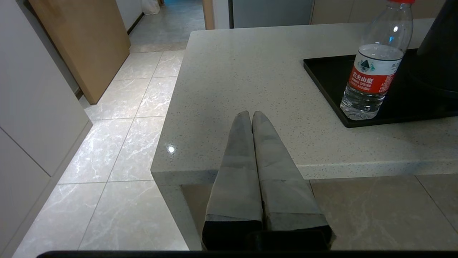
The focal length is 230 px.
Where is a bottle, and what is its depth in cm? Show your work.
Position in the image: (387, 36)
Edge pixels: (359, 48), (397, 66)
Size in the image = sqrt((397 - 359)^2 + (66 - 48)^2) = 42 px
Actual size: about 6.5 cm
Distance from the camera = focal length * actual size / size in the image = 230 * 6.5 / 42 = 35.6 cm
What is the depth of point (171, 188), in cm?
41.5
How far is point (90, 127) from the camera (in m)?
1.82
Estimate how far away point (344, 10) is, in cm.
175.0
